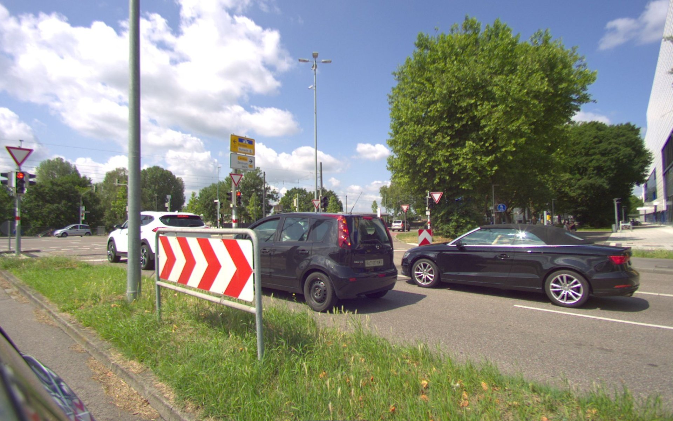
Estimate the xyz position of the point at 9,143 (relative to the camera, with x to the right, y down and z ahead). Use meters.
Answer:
(-12.08, -2.40, 13.12)

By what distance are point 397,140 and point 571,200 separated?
56.7 meters

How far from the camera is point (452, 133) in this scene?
2667 centimetres

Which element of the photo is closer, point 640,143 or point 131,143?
point 131,143

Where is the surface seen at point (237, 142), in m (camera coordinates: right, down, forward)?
(-5.31, -3.63, 19.69)

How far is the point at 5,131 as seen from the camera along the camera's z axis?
508 inches

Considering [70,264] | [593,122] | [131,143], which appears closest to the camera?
[131,143]

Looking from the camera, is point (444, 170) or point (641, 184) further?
point (641, 184)

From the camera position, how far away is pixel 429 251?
7.55m

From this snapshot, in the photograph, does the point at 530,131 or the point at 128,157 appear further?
the point at 530,131

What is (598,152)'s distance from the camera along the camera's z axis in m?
66.3

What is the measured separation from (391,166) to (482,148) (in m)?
8.76

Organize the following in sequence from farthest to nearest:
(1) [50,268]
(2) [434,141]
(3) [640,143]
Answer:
1. (3) [640,143]
2. (2) [434,141]
3. (1) [50,268]

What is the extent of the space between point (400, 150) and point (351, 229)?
2382 centimetres

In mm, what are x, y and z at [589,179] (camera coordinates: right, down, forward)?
(41712, -4754, 56412)

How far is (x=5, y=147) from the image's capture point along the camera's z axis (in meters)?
13.0

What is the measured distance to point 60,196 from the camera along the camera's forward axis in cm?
6931

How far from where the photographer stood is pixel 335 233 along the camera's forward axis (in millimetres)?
5157

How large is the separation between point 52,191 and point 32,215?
5.38 metres

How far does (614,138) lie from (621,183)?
7.15 m

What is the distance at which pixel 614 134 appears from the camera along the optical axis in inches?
2219

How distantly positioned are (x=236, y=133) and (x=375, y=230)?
16114mm

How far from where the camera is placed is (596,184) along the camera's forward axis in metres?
54.2
